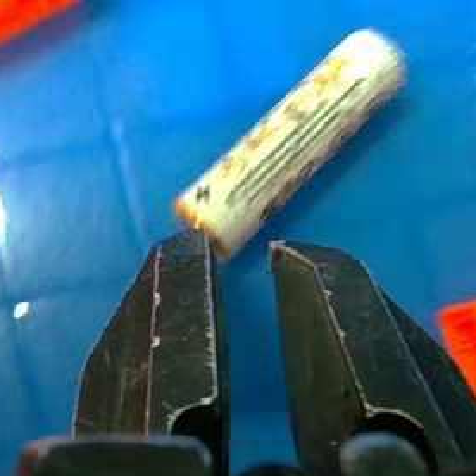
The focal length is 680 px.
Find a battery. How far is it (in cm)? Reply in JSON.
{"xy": [288, 145], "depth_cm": 11.4}
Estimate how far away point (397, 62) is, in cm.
12.0
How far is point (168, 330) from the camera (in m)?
0.076
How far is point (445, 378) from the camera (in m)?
0.072
